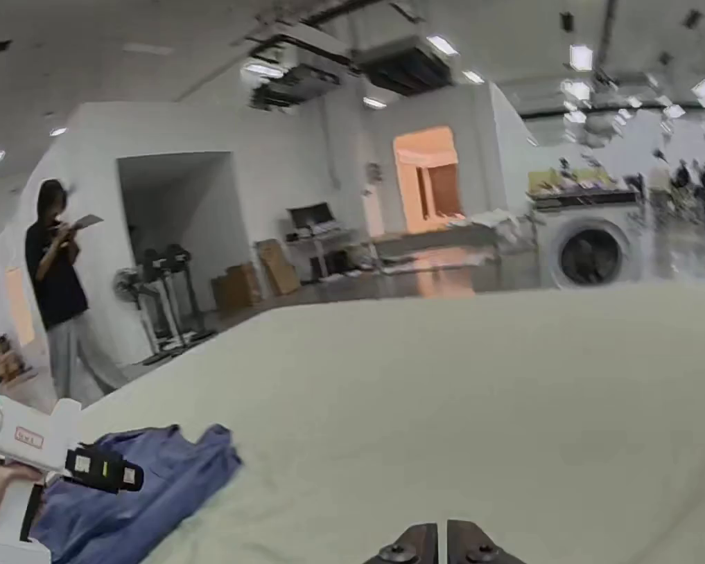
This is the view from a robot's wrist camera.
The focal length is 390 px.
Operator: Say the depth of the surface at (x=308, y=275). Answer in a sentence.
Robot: Seen from the camera, the surface at (x=308, y=275) lies at a depth of 685.3 cm.
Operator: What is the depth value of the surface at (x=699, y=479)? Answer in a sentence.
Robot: Measured from the camera, the surface at (x=699, y=479) is 23.1 cm away.
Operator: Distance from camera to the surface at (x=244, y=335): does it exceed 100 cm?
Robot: Yes
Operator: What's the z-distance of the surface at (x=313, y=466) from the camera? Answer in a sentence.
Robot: From the lens, the surface at (x=313, y=466) is about 45.9 cm away.
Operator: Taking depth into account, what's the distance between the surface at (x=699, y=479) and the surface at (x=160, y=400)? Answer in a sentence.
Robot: The vector from the surface at (x=699, y=479) to the surface at (x=160, y=400) has a length of 100.2 cm.
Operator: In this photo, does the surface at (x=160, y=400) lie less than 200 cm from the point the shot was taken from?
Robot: Yes
